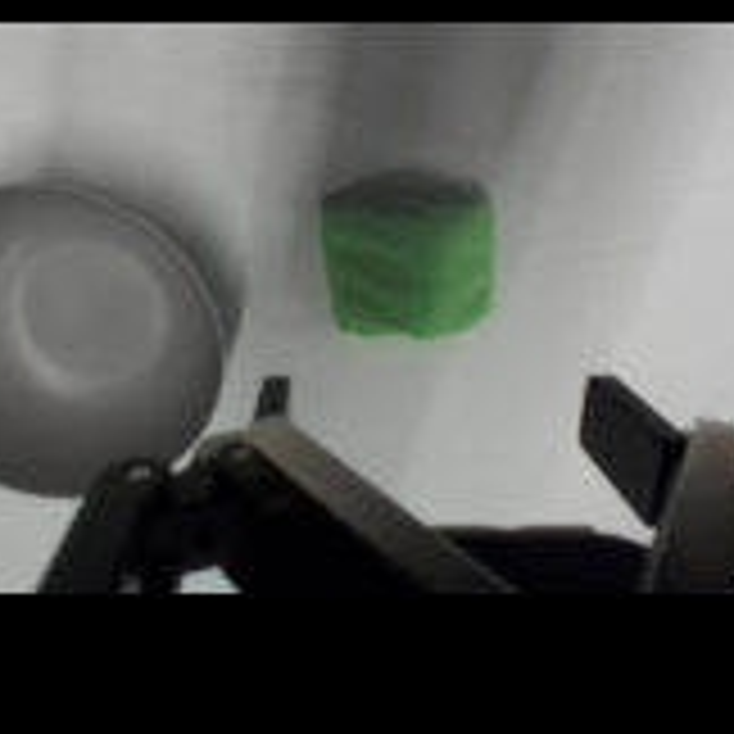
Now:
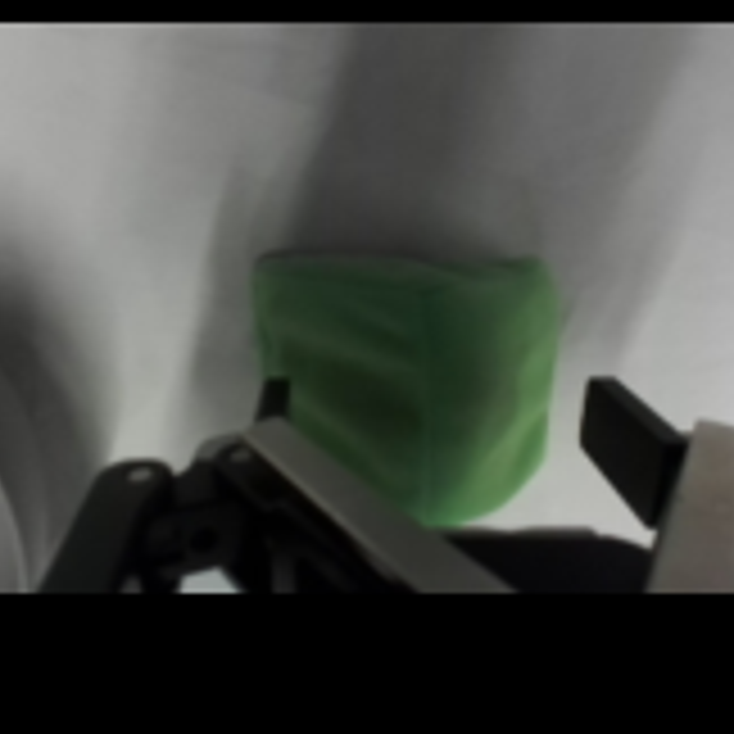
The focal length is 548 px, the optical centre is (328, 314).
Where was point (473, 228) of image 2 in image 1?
[440, 170]
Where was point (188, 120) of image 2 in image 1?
[276, 122]
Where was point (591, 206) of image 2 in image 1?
[510, 150]
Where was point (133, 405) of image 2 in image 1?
[254, 286]
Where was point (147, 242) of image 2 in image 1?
[258, 192]
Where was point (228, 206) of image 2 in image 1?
[301, 168]
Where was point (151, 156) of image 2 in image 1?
[258, 144]
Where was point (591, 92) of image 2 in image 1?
[503, 84]
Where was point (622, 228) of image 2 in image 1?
[531, 162]
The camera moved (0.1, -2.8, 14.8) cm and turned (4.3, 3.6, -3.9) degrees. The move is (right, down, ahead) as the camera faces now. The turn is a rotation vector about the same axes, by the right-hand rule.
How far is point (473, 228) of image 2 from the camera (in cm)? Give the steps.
Match in image 1: (440, 170)
Lens distortion: small
With the camera's turn undone = (440, 170) rotated by (-4.3, -3.6, 3.9) degrees = (411, 221)
Parallax in x = 411 − 473 = -62 px
Pixels from centre = 411 − 328 = 83 px
Depth = (focal length × move right − pixels from centre × move ahead) / parallax = (548 × 0.1 − 83 × 14.8) / (-62) = (54.8 − 1228.4) / (-62) = -1173.6 / (-62) = 18.9 cm
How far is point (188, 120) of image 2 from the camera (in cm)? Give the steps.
Match in image 1: (276, 122)
Lens distortion: small
With the camera's turn undone = (276, 122) rotated by (-4.3, -3.6, 3.9) degrees = (254, 162)
Parallax in x = 254 − 188 = 66 px
Pixels from centre = 254 − 328 = -74 px
Depth = (focal length × move right − pixels from centre × move ahead) / parallax = (548 × 0.1 − (-74) × 14.8) / 66 = (54.8 − (-1095.2)) / 66 = 1150 / 66 = 17.4 cm
